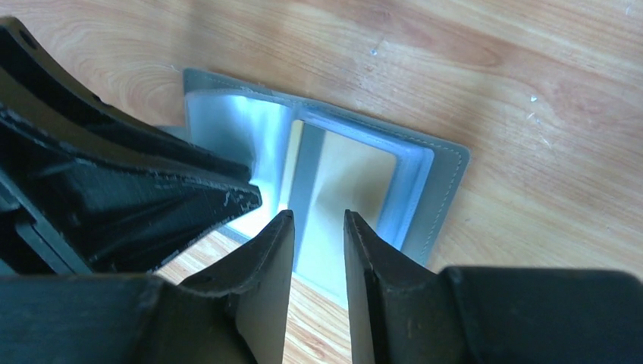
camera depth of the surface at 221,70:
18.7 cm.
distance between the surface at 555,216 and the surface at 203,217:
15.9 cm.
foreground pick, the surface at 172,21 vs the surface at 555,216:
The surface at 555,216.
